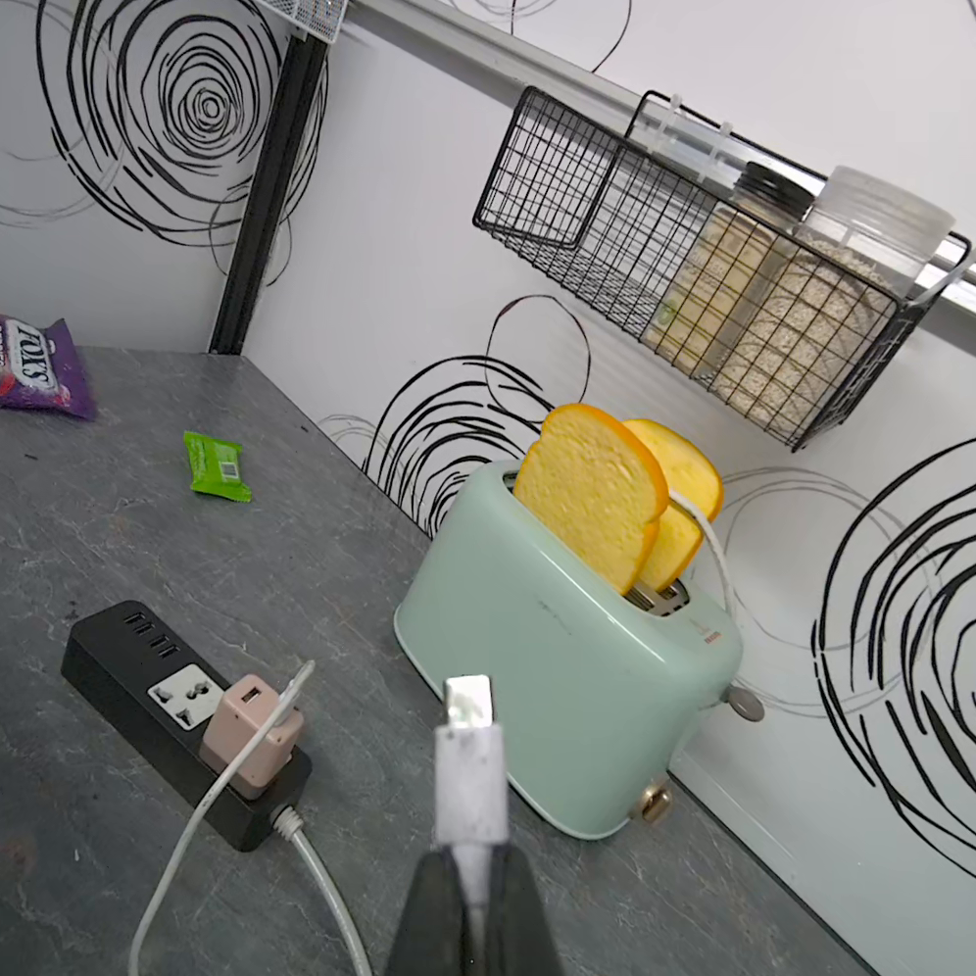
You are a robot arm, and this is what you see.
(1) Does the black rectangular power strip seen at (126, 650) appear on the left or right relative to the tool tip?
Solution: Left.
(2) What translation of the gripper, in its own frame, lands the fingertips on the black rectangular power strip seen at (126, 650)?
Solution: Left 8.1 inches, down 6.1 inches, forward 9.7 inches.
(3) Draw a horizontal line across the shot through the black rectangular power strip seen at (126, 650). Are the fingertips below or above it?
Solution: Below.
